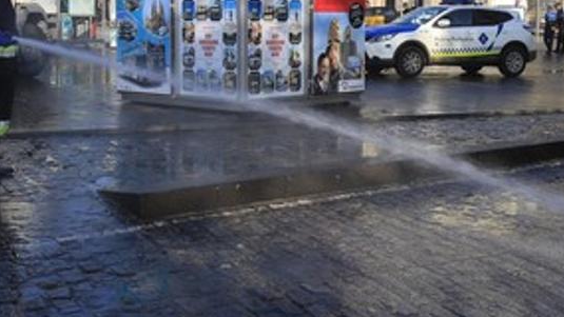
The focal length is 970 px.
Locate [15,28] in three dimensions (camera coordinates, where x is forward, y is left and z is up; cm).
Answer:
(867, 237, 115)

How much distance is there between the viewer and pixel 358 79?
50.4 feet

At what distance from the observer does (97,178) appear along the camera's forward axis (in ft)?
28.4

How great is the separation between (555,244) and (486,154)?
9.71ft

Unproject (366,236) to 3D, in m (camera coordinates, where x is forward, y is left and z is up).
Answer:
(6.70, -0.58, -0.54)

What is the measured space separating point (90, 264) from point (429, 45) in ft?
58.8

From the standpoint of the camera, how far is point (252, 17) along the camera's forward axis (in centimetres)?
1366

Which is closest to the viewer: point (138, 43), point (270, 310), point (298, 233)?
point (270, 310)

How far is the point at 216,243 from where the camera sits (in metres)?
6.42

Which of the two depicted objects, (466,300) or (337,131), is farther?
(337,131)

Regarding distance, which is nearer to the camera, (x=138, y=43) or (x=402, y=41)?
(x=138, y=43)

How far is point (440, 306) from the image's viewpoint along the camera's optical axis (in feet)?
16.8

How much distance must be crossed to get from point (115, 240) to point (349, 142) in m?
4.75

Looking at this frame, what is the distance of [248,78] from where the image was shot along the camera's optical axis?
13.9 meters

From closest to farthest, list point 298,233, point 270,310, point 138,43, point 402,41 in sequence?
point 270,310 → point 298,233 → point 138,43 → point 402,41

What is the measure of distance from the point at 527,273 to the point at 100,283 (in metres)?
2.51

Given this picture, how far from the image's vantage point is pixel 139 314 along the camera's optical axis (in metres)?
4.96

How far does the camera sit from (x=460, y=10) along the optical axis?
23.3 metres

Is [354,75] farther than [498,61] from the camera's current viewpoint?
No

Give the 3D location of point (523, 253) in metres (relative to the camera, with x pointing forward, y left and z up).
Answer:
(6.31, -1.57, -0.62)

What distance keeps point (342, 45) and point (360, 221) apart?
8.16 m

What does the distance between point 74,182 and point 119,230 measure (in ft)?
6.13

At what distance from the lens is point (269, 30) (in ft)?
45.6
